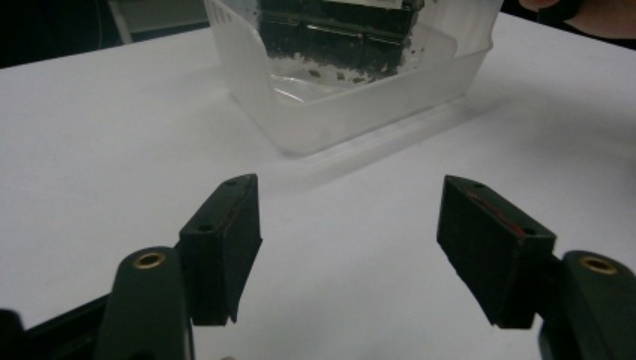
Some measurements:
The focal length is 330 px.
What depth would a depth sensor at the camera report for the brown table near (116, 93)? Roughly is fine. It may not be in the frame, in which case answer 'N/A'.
N/A
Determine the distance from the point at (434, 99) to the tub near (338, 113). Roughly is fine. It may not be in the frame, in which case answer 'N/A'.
12 centimetres
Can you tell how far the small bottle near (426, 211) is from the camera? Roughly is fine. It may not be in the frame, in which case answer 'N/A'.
N/A
